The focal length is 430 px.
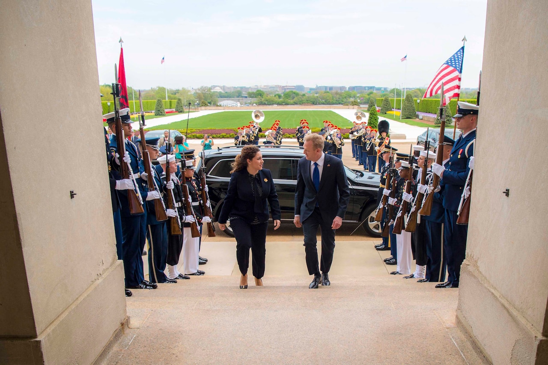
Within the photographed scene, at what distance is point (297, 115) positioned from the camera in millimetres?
63781

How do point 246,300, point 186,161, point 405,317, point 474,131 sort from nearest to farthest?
point 405,317
point 246,300
point 474,131
point 186,161

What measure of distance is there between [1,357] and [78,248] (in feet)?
2.30

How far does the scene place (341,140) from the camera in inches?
678

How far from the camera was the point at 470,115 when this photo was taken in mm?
5023

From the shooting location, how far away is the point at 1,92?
6.43 feet

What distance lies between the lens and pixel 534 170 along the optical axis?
7.57ft

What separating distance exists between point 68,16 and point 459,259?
186 inches

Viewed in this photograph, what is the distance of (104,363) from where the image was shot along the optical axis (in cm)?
288

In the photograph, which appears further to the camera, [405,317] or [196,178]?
[196,178]

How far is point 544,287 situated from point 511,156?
0.78m

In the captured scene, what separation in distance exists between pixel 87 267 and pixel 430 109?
52538 millimetres

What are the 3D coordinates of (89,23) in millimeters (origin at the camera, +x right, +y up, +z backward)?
(-1252, 1081, -2949)

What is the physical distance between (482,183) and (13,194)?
2866mm

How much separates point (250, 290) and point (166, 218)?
155 centimetres

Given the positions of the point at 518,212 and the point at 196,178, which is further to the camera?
the point at 196,178

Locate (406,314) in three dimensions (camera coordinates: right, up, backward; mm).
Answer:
(1082, -1084, -3559)

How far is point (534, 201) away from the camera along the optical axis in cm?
230

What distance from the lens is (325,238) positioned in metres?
5.36

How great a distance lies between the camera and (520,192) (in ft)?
8.05

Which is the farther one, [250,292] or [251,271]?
[251,271]

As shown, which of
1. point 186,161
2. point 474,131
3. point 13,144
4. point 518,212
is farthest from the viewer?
point 186,161

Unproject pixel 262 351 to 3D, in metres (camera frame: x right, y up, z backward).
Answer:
(-0.08, -1.17, -3.00)
